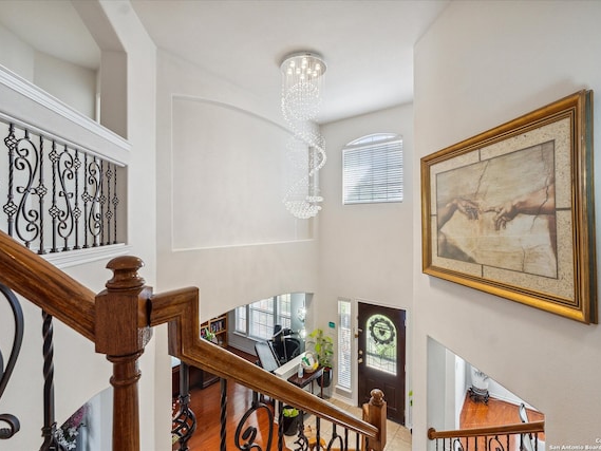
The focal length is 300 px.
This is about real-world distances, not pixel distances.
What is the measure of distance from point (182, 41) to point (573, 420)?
4255 millimetres

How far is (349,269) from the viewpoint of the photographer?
555cm

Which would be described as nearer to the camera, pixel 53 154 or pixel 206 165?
pixel 53 154

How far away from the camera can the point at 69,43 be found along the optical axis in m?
3.06

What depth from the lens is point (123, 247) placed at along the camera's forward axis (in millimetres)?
2387

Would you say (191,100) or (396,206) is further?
(396,206)

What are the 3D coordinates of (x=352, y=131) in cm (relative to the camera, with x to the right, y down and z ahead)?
(96, -175, 552)

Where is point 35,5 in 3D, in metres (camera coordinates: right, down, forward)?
(-2.22, -1.84, 2.50)

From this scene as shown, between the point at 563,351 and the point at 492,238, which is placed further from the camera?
the point at 492,238

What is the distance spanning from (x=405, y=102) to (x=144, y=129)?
3.88m

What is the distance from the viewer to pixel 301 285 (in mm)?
5519

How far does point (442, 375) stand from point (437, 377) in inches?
2.2

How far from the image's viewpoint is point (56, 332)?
167 cm

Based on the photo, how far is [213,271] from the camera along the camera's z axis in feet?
12.4

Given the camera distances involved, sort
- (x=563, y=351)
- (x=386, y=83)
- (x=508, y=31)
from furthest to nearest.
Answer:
(x=386, y=83), (x=508, y=31), (x=563, y=351)

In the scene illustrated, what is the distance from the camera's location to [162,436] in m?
2.99

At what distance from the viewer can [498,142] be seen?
76.5 inches

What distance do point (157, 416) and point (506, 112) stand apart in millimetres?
3964

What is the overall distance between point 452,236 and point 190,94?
3251 mm

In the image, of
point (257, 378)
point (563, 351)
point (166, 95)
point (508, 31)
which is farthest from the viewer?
point (166, 95)

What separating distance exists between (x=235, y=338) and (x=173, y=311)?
27.3 feet

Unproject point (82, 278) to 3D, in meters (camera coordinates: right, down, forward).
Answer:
(-1.36, 0.33, 1.87)

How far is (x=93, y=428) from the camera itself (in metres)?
2.92
